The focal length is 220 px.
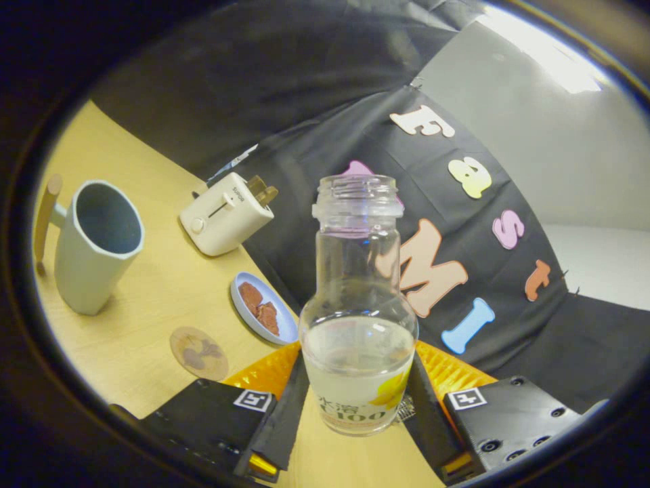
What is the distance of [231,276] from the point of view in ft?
1.585

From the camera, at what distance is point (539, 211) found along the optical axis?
1136 mm

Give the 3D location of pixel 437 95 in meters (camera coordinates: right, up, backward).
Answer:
(0.802, 1.385, -1.205)

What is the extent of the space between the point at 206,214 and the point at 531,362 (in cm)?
142.3

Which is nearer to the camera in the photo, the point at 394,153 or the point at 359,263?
the point at 359,263

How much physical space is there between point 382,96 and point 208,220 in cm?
143.1

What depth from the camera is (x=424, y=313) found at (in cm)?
79.5

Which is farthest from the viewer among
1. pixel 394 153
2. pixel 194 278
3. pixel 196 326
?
pixel 394 153

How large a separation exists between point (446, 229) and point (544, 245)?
2.897ft

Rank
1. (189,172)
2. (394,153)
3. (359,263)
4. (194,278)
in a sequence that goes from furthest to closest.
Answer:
(394,153) > (189,172) > (194,278) > (359,263)

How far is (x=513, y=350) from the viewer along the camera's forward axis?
705 mm

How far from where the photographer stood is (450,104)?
1.182 m

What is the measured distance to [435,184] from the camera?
0.969 m

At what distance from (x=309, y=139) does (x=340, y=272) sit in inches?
44.38

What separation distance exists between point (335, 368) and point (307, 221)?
2.767 feet

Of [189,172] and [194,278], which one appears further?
[189,172]

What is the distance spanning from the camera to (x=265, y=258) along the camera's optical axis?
0.885 m

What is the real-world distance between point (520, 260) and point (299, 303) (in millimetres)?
1194

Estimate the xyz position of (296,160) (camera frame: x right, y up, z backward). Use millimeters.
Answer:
(-147, 457, -996)

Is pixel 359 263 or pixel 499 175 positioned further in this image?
pixel 499 175

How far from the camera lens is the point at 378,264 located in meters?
0.097

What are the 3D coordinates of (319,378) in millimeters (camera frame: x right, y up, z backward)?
(-6, -79, -95)

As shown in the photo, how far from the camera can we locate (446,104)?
1213mm
